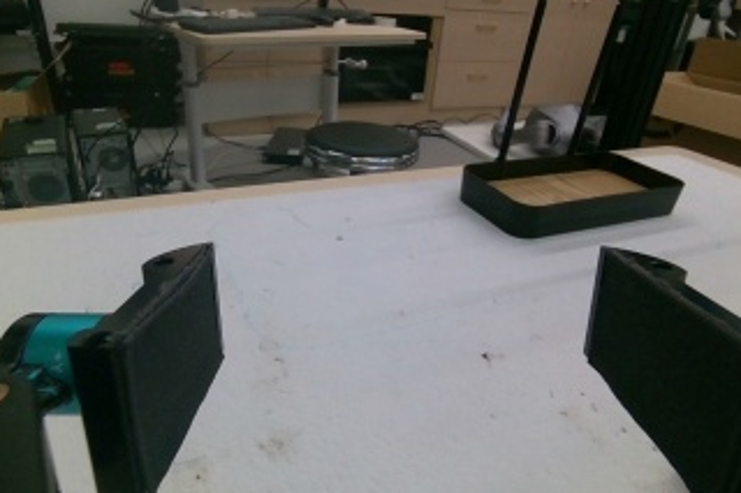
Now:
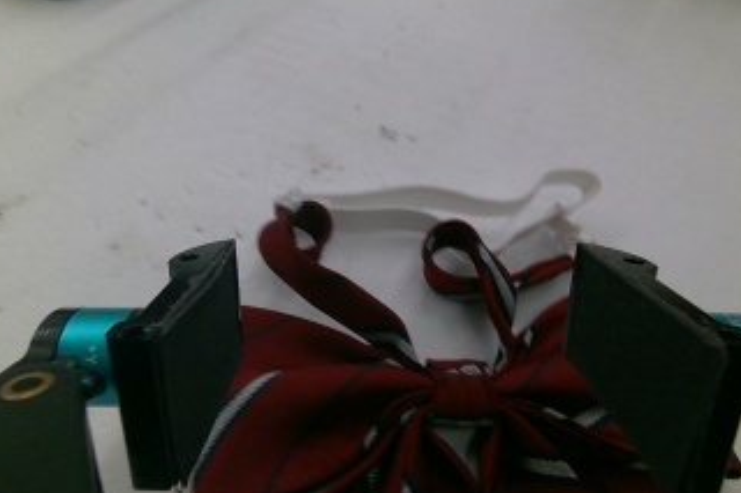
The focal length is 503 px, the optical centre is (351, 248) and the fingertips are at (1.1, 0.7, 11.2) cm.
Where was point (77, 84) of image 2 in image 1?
[532, 297]
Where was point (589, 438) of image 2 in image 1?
out of view
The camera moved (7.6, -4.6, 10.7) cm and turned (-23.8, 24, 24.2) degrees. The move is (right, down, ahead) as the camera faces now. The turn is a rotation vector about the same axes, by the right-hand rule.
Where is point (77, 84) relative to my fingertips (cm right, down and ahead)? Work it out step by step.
Same point in image 1: (532, 297)
Lens distortion: small
Without the rotation = (532, 297) rotated by (23.8, -24, -24.2) degrees = (280, 53)
Parallax in x = 280 − 77 = 203 px
Pixels from centre = 280 − 351 = -71 px
Depth = (focal length × move right − pixels from centre × move ahead) / parallax = (503 × 7.6 − (-71) × 10.7) / 203 = (3822.8 − (-759.7)) / 203 = 4582.5 / 203 = 22.6 cm
Right of the camera ≈ -12.5 cm
Down from the camera ≈ -7.4 cm
Offset = (right, down, depth) − fingertips = (-12.5, -7.4, 22.6) − (1.1, 0.7, 11.2) = (-13.6, -8.1, 11.4) cm
If I closed now, would that point be between the fingertips? no
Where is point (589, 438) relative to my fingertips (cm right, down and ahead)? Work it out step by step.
Same point in image 1: out of view, so can't triangulate
Estimated depth ≈ 10.2 cm
Right of the camera = (x − centre x) × depth / focal length = (589 − 351) × 10.2 / 503 = 4.8 cm
Down from the camera = (y − centre y) × depth / focal length = (438 − 248) × 10.2 / 503 = 3.9 cm
Offset = (right, down, depth) − fingertips = (4.8, 3.9, 10.2) − (1.1, 0.7, 11.2) = (3.7, 3.2, -1.0) cm
If I closed now, would that point be between the fingertips? no
